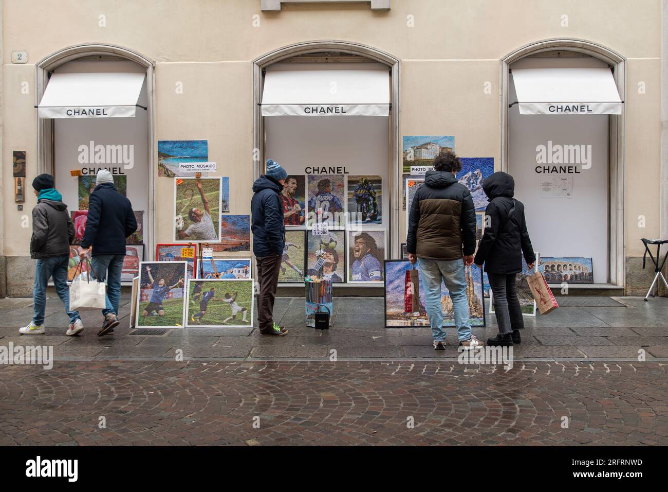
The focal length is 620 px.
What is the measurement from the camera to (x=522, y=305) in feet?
28.3

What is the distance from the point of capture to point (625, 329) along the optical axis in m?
7.88

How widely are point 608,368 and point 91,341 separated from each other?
5.69 m

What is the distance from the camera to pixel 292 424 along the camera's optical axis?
4645 mm

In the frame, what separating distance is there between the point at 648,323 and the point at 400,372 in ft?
13.5

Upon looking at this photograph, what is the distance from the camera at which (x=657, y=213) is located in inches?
395

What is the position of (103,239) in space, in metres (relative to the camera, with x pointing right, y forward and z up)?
(-2.77, 7.48, 0.08)

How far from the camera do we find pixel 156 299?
7992 mm

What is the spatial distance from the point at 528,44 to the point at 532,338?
204 inches

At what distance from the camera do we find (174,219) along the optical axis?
8.76 metres

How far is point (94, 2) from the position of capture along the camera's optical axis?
10320 mm

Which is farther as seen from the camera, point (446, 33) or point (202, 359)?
point (446, 33)

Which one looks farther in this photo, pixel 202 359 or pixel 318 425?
pixel 202 359

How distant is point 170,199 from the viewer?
10.3m

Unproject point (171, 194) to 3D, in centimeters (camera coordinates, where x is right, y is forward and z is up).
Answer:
(-269, 1032, 86)

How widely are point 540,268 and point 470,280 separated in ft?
10.3

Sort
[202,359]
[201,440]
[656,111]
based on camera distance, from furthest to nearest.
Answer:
[656,111], [202,359], [201,440]

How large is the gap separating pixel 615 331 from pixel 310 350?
12.7 feet

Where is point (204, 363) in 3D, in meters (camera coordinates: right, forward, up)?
(-1.33, 6.41, -1.21)

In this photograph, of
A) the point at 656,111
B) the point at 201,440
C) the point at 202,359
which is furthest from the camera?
the point at 656,111

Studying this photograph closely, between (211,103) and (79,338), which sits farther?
(211,103)

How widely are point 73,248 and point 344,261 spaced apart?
452 centimetres
